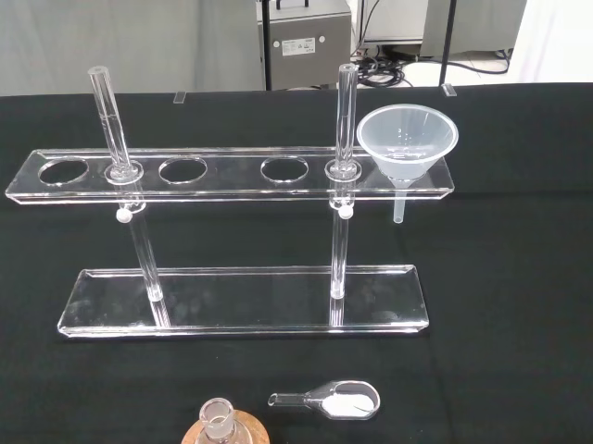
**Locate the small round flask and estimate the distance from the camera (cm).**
(220, 422), 46 centimetres

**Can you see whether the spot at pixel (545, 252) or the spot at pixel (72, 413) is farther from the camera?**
the spot at pixel (545, 252)

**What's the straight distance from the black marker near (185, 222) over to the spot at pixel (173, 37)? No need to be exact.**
I don't see a black marker.

